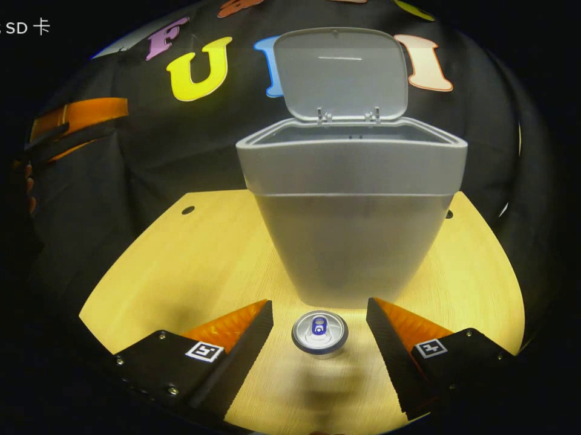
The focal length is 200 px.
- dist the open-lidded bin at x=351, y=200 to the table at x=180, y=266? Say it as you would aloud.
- four hundred thirty-one millimetres
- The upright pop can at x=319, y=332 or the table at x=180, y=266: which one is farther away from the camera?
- the table
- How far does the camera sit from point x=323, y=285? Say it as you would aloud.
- two hundred nineteen millimetres
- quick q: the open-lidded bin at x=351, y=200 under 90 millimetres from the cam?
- no
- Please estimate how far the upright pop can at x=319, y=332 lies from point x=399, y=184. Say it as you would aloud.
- one hundred fifty-two millimetres
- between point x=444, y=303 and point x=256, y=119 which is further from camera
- point x=256, y=119
